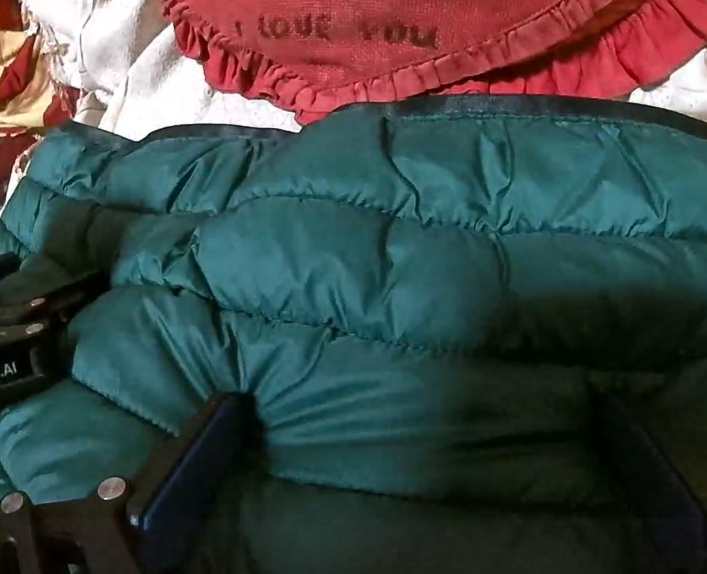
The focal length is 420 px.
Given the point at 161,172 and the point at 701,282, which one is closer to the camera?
the point at 701,282

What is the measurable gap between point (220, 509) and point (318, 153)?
5.00 inches

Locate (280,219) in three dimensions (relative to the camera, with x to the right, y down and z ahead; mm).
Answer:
(-25, -23, 142)

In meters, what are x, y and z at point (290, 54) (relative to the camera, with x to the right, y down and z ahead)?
(-0.048, -0.157, 0.254)

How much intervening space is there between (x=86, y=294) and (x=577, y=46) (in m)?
0.313

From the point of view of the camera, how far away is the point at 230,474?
4.22 inches

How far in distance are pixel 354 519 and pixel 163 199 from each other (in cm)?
15.9

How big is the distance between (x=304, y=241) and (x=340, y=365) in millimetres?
42

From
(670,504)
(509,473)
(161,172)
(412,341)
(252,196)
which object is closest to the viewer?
(670,504)

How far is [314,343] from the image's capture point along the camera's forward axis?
12.7 centimetres

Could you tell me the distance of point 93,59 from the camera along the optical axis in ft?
1.113

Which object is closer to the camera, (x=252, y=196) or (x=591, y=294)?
(x=591, y=294)

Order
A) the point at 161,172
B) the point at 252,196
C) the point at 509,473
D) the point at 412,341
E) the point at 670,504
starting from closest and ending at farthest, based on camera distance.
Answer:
the point at 670,504, the point at 509,473, the point at 412,341, the point at 252,196, the point at 161,172

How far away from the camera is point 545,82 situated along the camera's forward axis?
23.4 centimetres

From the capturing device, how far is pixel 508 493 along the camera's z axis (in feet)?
0.303

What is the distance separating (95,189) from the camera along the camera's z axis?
0.204m

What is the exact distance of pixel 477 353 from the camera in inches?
4.62

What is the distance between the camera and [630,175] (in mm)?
126

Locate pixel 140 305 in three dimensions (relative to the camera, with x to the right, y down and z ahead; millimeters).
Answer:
(-77, 7, 138)

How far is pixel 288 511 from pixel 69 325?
0.359 feet

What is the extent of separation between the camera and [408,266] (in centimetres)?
13.0

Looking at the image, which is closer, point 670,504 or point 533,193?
point 670,504

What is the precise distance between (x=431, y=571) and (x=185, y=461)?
0.061 meters
